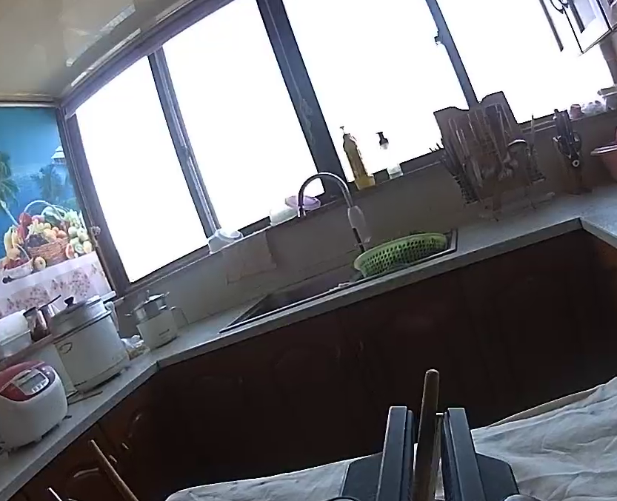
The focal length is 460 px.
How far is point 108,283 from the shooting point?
2.332 m

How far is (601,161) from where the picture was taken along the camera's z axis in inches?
51.01

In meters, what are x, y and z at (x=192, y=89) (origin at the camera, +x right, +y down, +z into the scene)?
(-0.599, -0.794, 2.121)

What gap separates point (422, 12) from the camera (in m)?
1.722

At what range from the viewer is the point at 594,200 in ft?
3.676

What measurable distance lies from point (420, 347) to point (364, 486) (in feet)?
3.887

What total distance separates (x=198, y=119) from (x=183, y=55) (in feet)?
1.188

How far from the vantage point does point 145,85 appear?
2179mm

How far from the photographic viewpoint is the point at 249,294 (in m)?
1.941

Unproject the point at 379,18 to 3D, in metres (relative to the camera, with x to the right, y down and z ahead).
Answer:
(0.253, -1.010, 1.786)

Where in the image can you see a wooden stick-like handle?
(427, 394)

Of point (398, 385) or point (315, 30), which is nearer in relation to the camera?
point (398, 385)

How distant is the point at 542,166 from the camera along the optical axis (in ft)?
4.465

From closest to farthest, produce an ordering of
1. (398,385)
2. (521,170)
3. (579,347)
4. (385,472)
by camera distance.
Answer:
(385,472) < (579,347) < (398,385) < (521,170)

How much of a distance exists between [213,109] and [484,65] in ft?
4.057

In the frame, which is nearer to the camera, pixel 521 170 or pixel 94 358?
pixel 521 170

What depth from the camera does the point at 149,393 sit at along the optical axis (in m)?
1.427

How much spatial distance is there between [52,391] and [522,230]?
140.4cm
